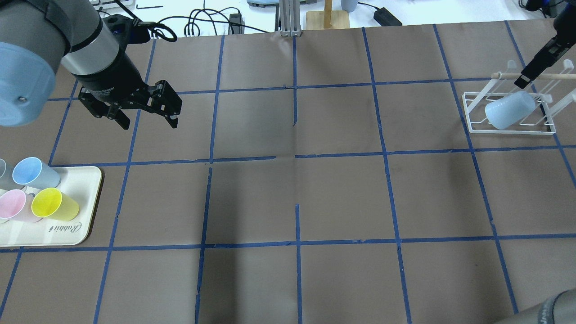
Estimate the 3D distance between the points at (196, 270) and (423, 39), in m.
0.983
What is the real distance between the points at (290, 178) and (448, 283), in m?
0.455
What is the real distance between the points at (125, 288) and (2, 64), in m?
0.655
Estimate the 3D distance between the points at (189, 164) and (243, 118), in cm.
20.7
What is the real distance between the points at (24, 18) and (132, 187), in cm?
64.6
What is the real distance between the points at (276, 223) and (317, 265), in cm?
14.4
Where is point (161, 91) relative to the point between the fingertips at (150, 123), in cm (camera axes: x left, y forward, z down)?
-5.9, -9.7, -3.7
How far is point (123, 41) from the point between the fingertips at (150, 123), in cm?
17.4
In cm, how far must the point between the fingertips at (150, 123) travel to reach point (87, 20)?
23.5
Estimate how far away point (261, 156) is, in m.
0.891
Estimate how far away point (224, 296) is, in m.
0.744
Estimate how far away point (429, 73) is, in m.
0.978
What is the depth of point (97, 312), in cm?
74.4
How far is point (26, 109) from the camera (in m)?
0.282
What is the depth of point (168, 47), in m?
1.087
